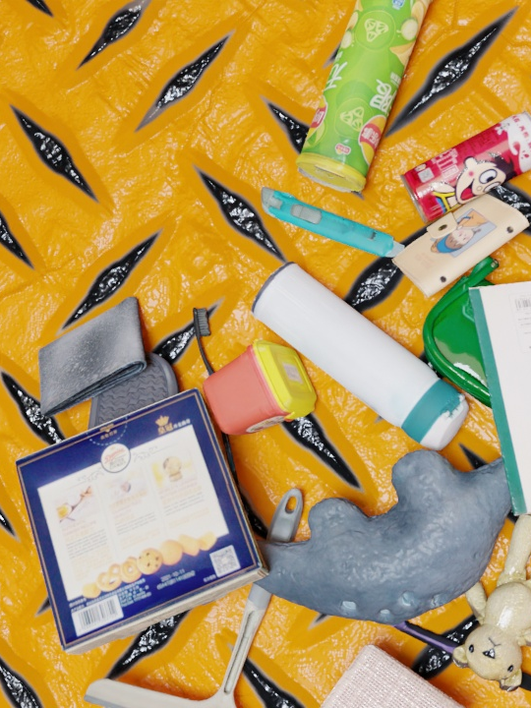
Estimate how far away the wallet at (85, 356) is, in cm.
90.6
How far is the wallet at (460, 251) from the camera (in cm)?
84.9
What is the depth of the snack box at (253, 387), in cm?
85.9
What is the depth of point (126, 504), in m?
0.780
